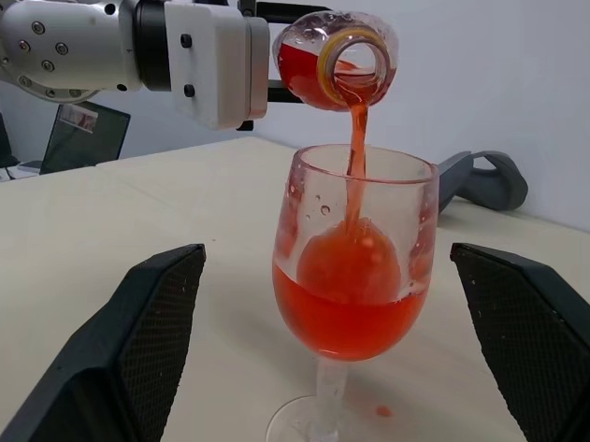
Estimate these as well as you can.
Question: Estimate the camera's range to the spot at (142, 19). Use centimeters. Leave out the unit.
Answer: 18.2

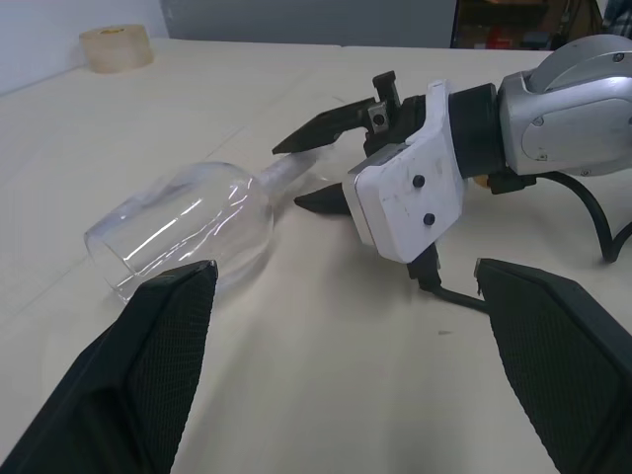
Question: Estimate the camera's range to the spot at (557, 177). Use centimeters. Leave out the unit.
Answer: 22.1

